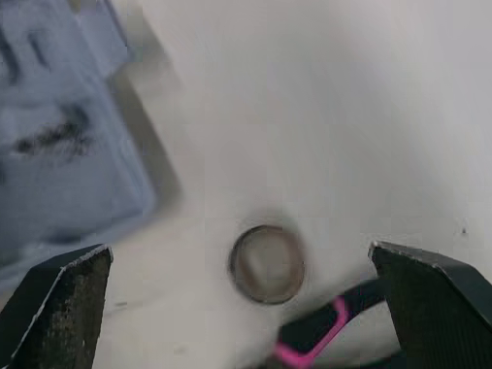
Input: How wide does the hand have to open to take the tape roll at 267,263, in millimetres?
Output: 44 millimetres.
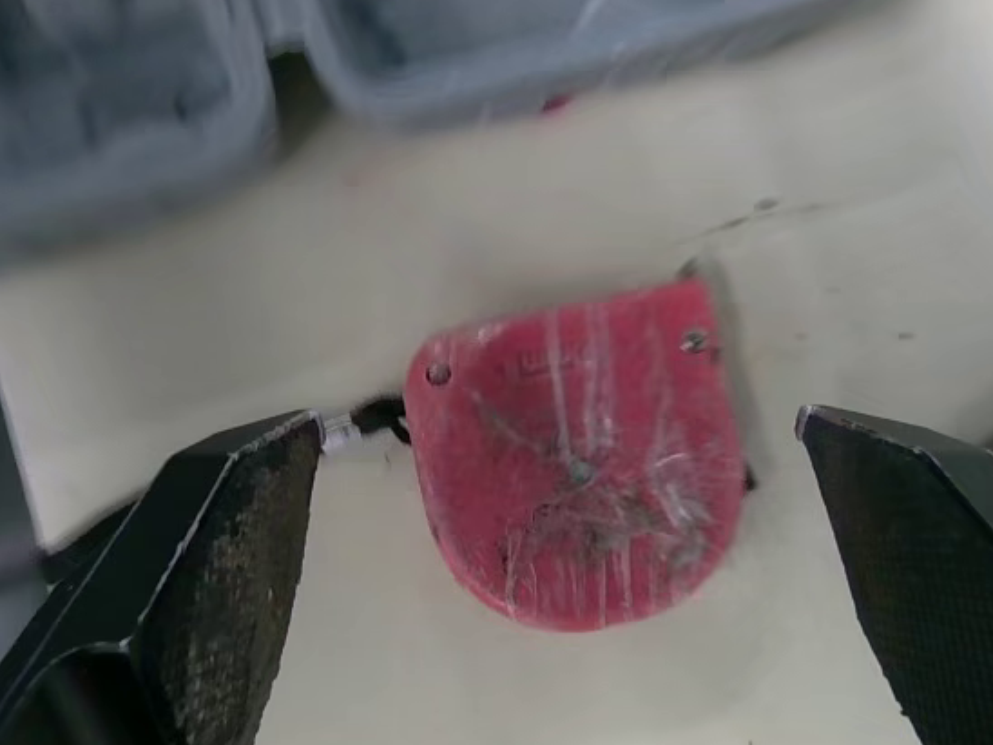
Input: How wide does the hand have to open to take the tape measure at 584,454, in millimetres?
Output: 52 millimetres.
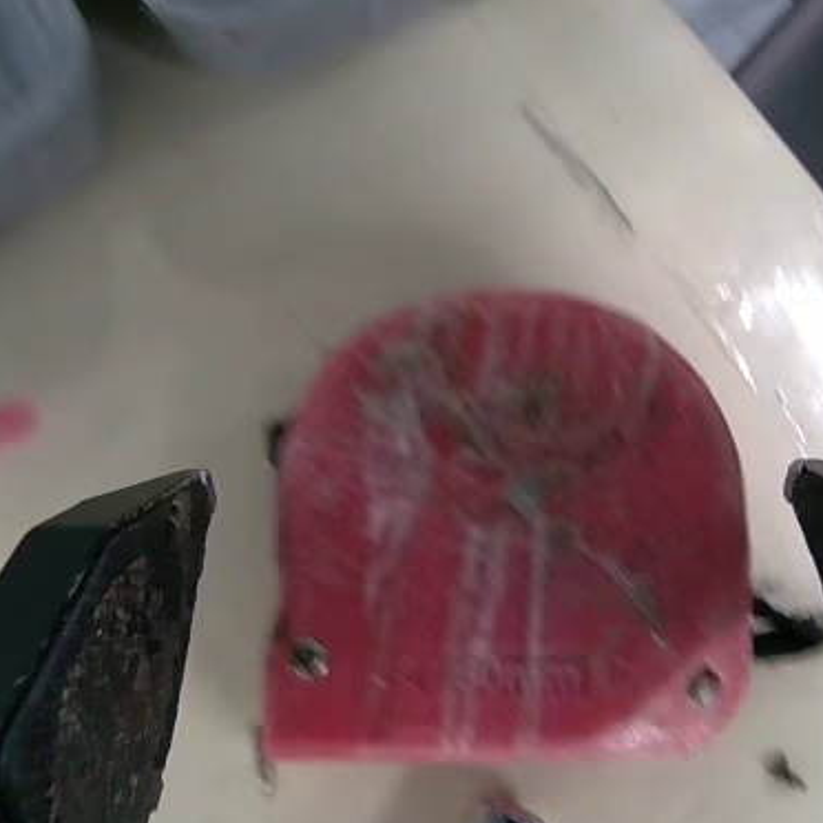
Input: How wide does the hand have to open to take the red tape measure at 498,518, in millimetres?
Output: 51 millimetres.
